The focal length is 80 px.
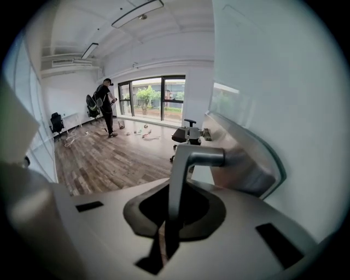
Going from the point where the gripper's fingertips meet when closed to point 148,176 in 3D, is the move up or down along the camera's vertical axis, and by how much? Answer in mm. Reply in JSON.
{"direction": "down", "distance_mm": 537}

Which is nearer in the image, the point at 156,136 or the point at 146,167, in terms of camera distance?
the point at 146,167

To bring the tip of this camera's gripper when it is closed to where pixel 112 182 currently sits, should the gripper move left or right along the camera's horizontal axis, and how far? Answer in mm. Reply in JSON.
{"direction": "left", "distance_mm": 916}

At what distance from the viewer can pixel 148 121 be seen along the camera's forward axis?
10.847ft

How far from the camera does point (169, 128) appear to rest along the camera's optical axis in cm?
289.8

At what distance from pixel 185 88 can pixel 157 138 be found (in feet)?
5.623

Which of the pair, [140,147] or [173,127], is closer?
[140,147]

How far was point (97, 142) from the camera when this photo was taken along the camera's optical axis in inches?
70.99

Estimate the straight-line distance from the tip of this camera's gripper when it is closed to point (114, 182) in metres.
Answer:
1.375

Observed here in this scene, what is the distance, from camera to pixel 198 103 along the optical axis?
231.5cm

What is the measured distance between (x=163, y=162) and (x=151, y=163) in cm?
22.7

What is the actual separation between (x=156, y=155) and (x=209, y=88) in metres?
2.215

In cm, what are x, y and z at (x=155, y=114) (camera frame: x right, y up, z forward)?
(-84.4, 101.3, 343.9)

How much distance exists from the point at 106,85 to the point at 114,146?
5.092 feet

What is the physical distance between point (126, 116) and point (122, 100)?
0.874 meters

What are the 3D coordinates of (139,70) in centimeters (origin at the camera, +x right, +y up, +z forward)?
(-136.2, 263.0, 255.4)

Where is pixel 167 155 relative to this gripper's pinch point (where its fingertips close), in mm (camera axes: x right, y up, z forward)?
(-135, -296, 1550)

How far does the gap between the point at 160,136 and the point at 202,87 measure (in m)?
1.854

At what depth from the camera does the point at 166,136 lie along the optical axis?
2.339 meters

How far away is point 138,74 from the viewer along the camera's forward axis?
8.665ft

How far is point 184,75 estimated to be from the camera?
7.269ft

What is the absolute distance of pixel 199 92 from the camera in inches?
84.86

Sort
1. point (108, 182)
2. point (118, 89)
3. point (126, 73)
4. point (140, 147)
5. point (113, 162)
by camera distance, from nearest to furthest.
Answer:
1. point (108, 182)
2. point (113, 162)
3. point (140, 147)
4. point (126, 73)
5. point (118, 89)

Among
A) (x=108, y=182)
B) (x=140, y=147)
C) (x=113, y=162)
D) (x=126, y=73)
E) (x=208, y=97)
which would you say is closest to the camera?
(x=108, y=182)

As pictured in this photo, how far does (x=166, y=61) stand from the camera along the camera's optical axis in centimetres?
176.1

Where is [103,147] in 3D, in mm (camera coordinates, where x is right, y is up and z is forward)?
(-1734, -244, 1643)

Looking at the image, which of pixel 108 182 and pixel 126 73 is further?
pixel 126 73
